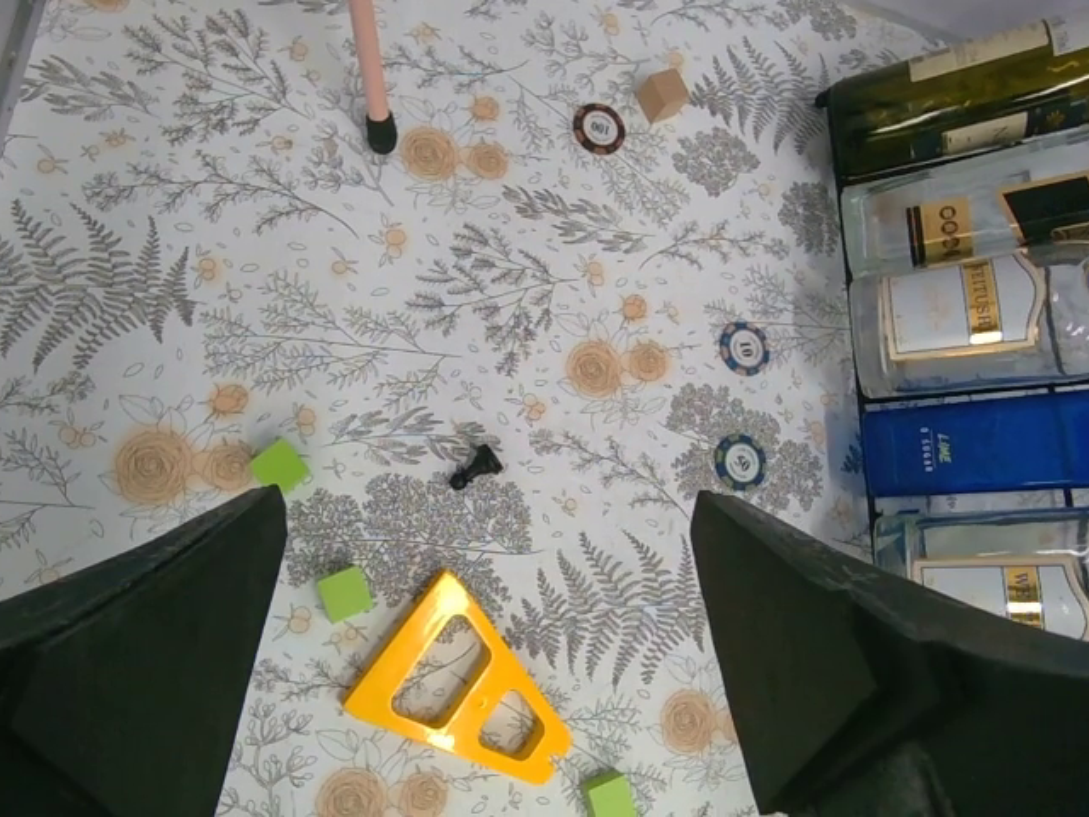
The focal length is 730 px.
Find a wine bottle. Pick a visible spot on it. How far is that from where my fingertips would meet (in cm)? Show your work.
Where the fingertips would meet: pixel (487, 508), depth ~ 14.9 cm
Wine bottle: pixel (1049, 314), depth ~ 43.2 cm
Ahead = object depth - fingertip depth = 43.2 - 14.9 = 28.3 cm
Right of the fingertips ~ 33.0 cm
Down from the fingertips ~ -8.0 cm
Total distance = sqrt(ahead**2 + right**2 + down**2) = sqrt(28.3**2 + 33.0**2 + (-8.0)**2) = 44.2 cm
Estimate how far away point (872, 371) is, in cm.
50.0
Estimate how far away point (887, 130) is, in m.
0.518
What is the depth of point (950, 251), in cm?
48.8
